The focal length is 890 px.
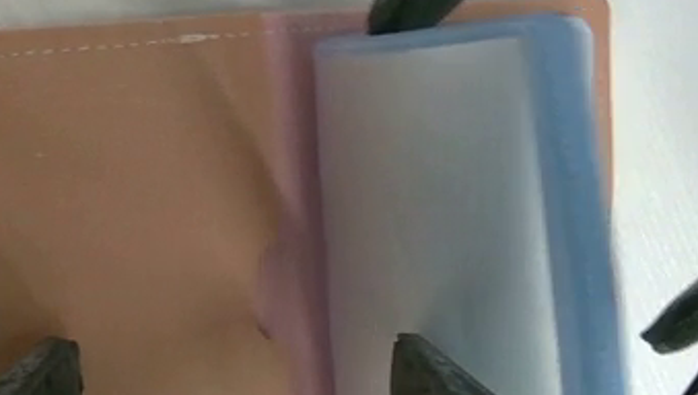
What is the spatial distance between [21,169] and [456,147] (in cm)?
7.1

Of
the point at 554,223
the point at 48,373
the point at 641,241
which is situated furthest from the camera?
the point at 641,241

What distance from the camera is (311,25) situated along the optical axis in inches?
6.88

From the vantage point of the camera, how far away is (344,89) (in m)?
0.159

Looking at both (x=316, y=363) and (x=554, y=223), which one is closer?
(x=554, y=223)

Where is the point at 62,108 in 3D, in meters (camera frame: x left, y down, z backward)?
(0.047, -0.015, -0.143)

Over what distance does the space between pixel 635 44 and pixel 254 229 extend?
0.127 meters

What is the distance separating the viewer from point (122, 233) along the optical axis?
15.0 cm

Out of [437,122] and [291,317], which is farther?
[291,317]

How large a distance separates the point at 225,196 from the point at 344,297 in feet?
0.100

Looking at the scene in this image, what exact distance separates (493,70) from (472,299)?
0.128ft

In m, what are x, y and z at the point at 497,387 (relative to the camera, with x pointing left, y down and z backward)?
(-0.025, 0.033, -0.155)

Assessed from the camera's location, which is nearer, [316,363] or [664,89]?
[316,363]

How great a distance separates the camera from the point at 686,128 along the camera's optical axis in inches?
10.25

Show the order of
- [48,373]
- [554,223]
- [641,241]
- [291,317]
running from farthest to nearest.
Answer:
1. [641,241]
2. [291,317]
3. [554,223]
4. [48,373]

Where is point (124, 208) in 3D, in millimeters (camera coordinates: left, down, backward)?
(39, 2, -150)

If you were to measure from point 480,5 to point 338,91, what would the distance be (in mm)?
58

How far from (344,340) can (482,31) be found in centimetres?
6.5

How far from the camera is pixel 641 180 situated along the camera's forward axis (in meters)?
0.249

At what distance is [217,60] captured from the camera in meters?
0.160

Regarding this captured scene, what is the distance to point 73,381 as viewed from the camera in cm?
13.9

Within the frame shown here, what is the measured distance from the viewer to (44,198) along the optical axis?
0.142 meters

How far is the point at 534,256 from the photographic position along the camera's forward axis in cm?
15.1
